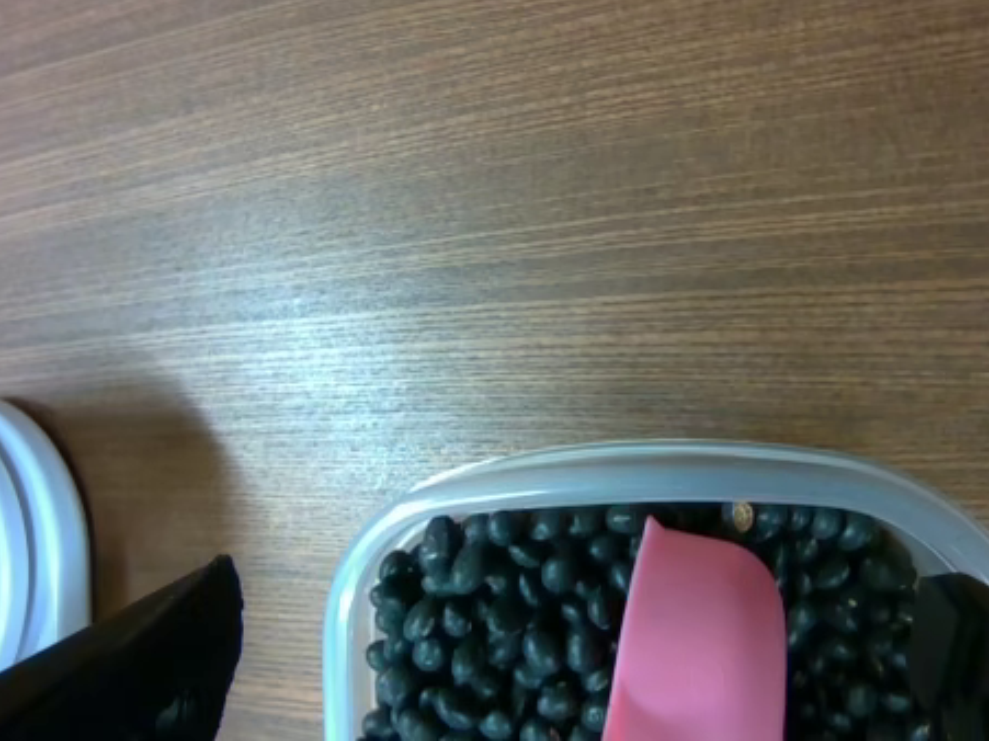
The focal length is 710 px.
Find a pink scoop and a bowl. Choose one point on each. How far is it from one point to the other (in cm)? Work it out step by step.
Pink scoop: at (698, 671), depth ≈ 14.1 cm
Bowl: at (665, 470), depth ≈ 15.6 cm
Gap across the image ≈ 3.8 cm
Depth gap = 15.6 - 14.1 = 1.5 cm
Straight-line distance = √(gap across the image² + depth gap²) = √(3.8² + 1.5²) = 4.1 cm
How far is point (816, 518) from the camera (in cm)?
16.7
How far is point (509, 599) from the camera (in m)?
0.169
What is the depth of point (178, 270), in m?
0.301
